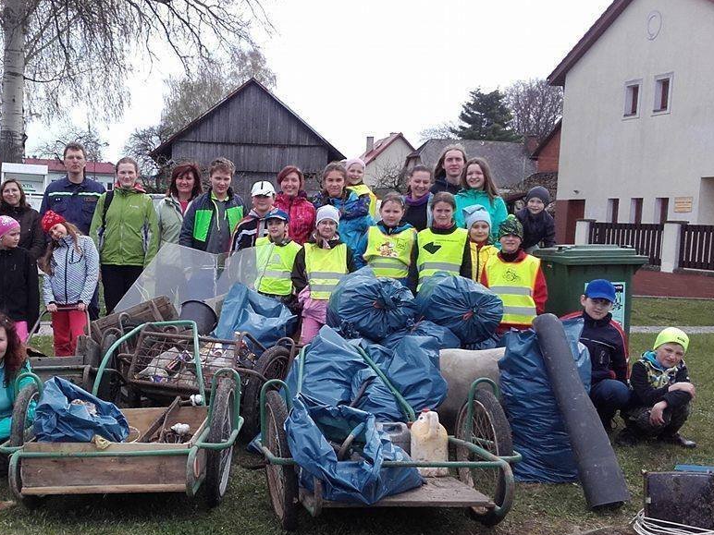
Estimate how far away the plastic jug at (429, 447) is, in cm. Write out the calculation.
Opposite edges: (428, 410), (431, 477)
Real size: about 38.4 cm
Size in the image = sqrt((431 - 428)^2 + (477 - 410)^2) = 67 px
Focal length: about 840 px
Distance = focal length * real size / size in the image = 840 * 38.4 / 67 = 481.4 cm
